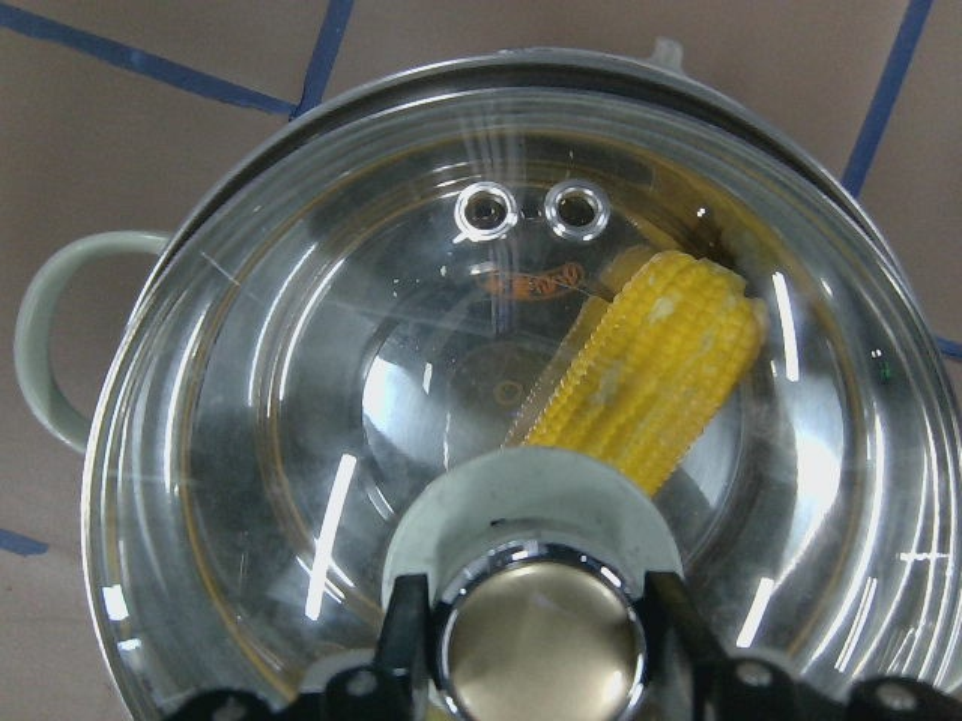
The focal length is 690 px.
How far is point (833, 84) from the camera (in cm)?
31.1
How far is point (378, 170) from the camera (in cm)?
20.9
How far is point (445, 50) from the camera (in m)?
0.309
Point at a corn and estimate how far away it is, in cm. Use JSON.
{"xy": [659, 361], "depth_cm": 23.4}
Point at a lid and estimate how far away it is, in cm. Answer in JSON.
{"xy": [346, 331], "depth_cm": 25.2}
